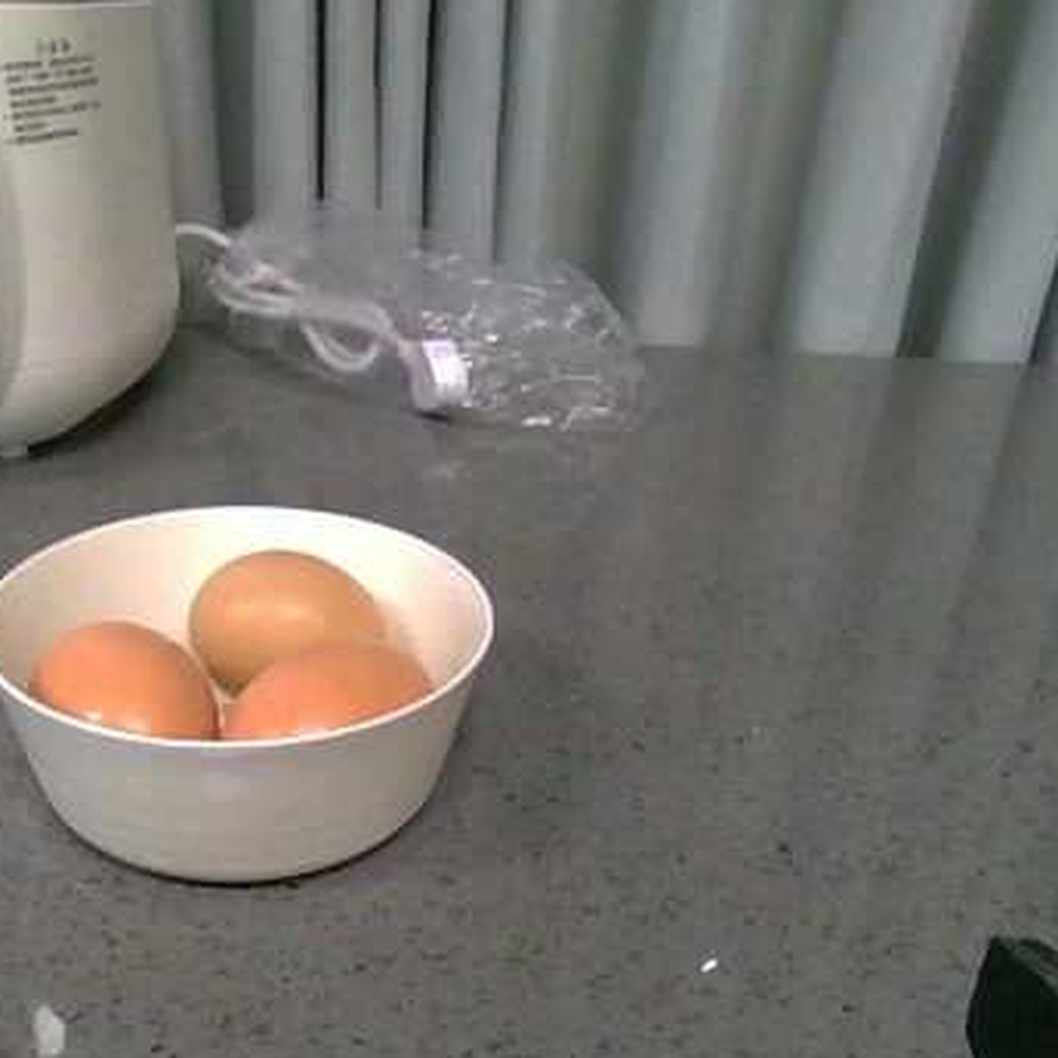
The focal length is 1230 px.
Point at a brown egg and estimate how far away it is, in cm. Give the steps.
Pixel: (118, 677)
Edge pixels: (45, 656), (213, 698)
Size in pixels = sqrt((213 - 45)^2 + (698 - 656)^2) = 173 px
Physical size ≈ 3.9 cm
Depth = focal length * physical size / size in pixels = 1230 * 3.9 / 173 = 27.7 cm
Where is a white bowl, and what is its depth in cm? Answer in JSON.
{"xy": [195, 809], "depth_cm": 25.0}
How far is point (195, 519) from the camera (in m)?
0.332
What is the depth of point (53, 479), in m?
0.482
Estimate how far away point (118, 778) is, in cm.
24.8
